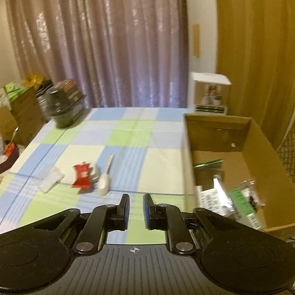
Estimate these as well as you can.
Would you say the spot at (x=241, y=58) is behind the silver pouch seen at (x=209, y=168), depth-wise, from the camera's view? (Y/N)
Y.

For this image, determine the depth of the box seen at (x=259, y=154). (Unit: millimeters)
383 mm, roughly.

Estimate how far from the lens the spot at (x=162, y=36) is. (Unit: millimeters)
That's 1214 mm.

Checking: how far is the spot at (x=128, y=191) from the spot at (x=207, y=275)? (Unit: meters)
It's about 0.388 m.

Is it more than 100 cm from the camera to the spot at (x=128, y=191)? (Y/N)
N.

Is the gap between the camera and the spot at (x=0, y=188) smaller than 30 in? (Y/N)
Y.

